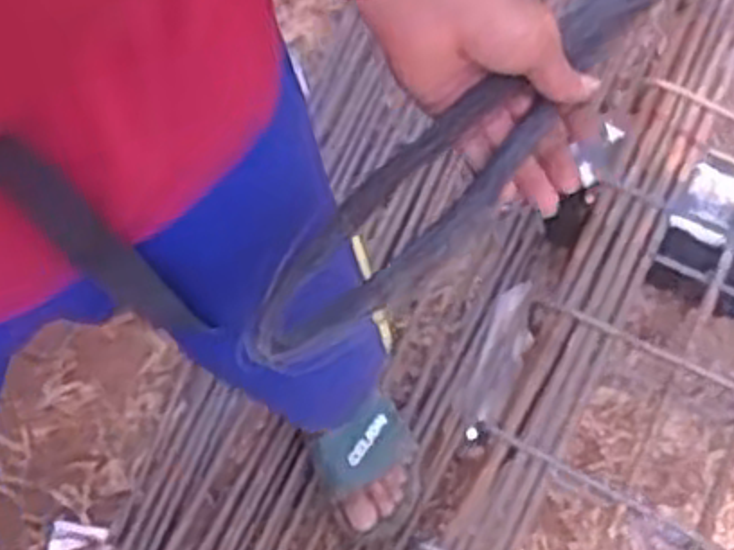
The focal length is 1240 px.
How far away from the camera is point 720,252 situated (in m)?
1.216

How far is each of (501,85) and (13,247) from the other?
276mm

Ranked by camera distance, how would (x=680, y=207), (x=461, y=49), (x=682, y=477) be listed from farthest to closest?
(x=682, y=477) → (x=680, y=207) → (x=461, y=49)

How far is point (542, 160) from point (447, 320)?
0.759 m

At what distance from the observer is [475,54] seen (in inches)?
24.79

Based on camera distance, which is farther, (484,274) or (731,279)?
(484,274)

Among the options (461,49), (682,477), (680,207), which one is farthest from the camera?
(682,477)

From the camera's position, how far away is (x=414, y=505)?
1.331 metres

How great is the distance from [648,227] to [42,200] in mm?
784

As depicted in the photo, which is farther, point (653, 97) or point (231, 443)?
point (231, 443)

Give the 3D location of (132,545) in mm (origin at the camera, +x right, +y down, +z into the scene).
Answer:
(-248, 287, 1335)

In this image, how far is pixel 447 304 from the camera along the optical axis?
1.452 m

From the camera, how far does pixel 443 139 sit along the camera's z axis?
0.670 m

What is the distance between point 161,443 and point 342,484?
0.213 metres

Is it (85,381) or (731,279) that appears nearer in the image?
(731,279)

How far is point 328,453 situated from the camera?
4.334 feet

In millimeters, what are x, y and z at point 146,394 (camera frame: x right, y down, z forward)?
(-243, 132, 1393)

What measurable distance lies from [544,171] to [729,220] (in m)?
0.600

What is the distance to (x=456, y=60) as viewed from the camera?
63.1 centimetres

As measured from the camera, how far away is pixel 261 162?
0.728m

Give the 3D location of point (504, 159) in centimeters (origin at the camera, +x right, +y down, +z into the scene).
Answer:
(7.6, -6.4, 68.5)

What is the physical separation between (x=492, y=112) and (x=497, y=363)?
29.74 inches

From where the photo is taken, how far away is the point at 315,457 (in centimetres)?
133.2
